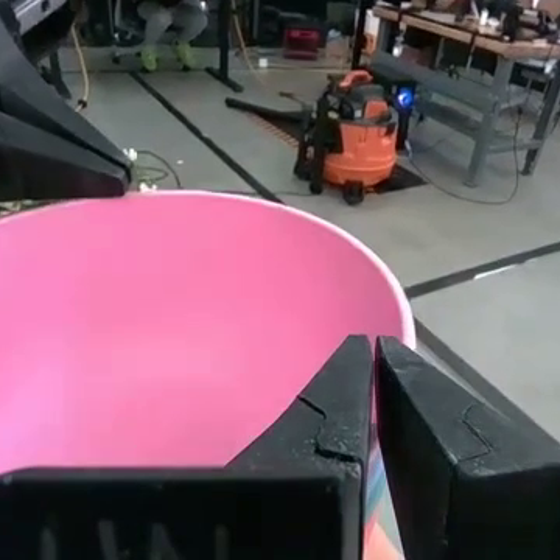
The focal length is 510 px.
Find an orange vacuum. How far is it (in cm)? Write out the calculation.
Position in the image: (347, 154)
Edges: (339, 187), (364, 70)
Apparent span = √((364 − 339)² + (187 − 70)²) = 120 px
True span ≈ 66.6 cm
Depth = focal length × true span ÷ apparent span = 510 × 66.6 ÷ 120 = 283.1 cm
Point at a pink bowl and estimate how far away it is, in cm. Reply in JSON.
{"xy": [58, 344], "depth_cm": 18.5}
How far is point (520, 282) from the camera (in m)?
2.37
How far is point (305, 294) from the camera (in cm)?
17.9
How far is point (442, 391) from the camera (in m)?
0.08
